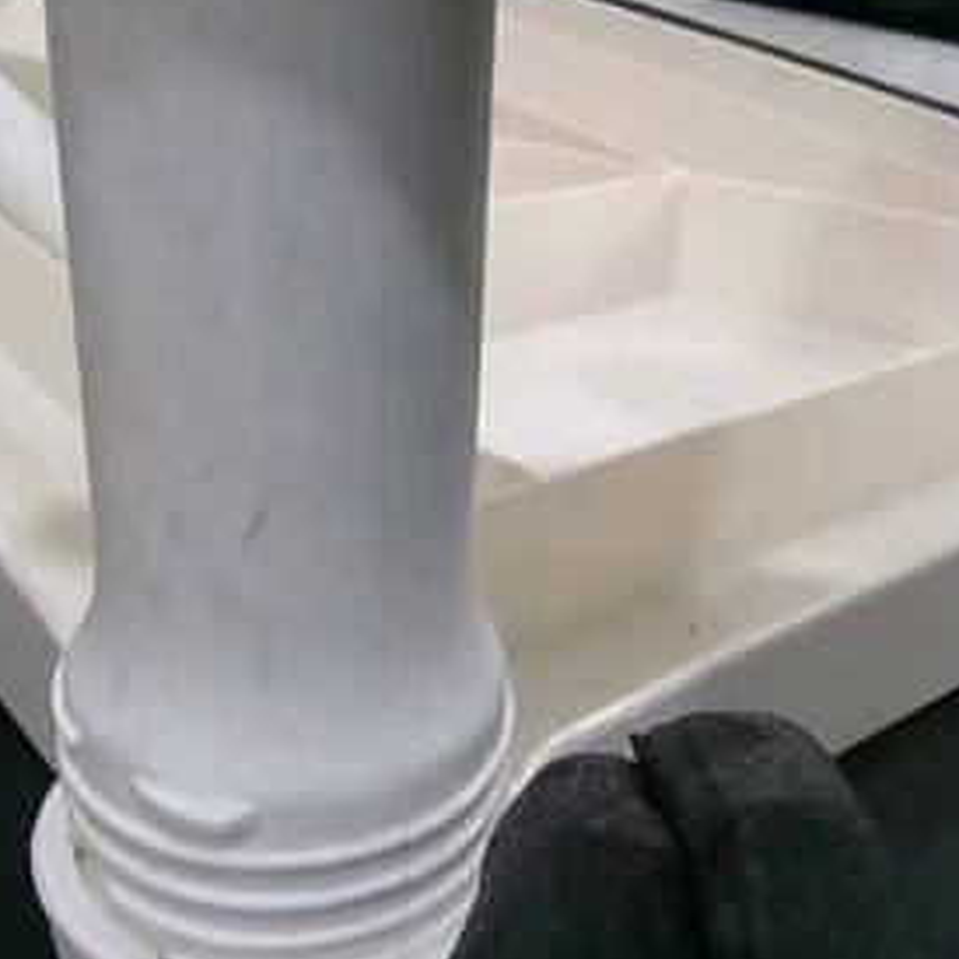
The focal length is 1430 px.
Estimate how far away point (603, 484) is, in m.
0.19
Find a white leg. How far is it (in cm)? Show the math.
Location: (274, 806)
Edges: (91, 495), (469, 494)
Span in the image = sqrt((469 - 91)**2 + (495 - 494)**2) = 378 px
True span ~ 2.9 cm
Distance = focal length * true span / span in the image = 1430 * 2.9 / 378 = 11.0 cm
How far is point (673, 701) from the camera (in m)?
0.15
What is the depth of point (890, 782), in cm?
20.7
